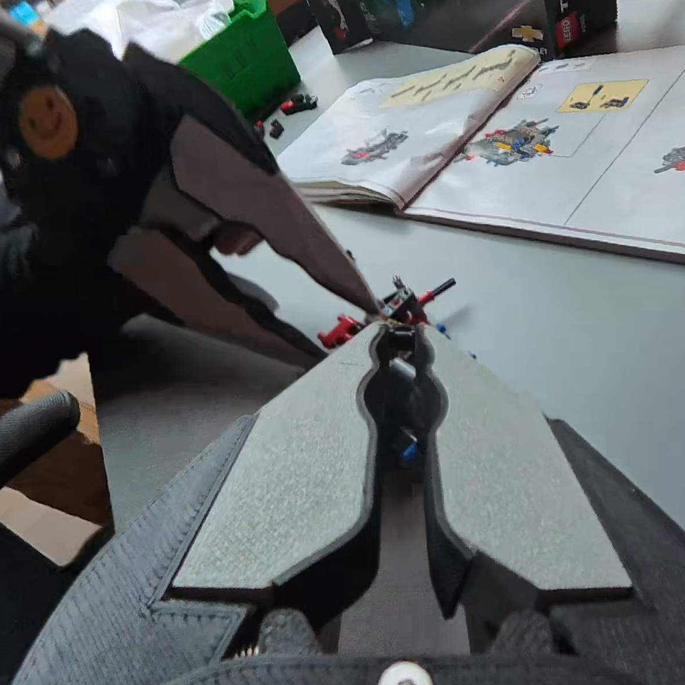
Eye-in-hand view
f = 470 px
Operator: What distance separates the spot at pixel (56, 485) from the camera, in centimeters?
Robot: 115.1 centimeters
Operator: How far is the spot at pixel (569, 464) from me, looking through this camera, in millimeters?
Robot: 78 millimeters
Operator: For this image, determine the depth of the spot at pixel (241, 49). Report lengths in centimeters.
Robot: 67.0 centimeters
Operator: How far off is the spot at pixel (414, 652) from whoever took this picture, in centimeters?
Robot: 16.3 centimeters
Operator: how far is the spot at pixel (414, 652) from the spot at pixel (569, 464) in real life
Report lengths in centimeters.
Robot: 12.7 centimeters
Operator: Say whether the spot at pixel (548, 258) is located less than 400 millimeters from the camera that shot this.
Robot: yep
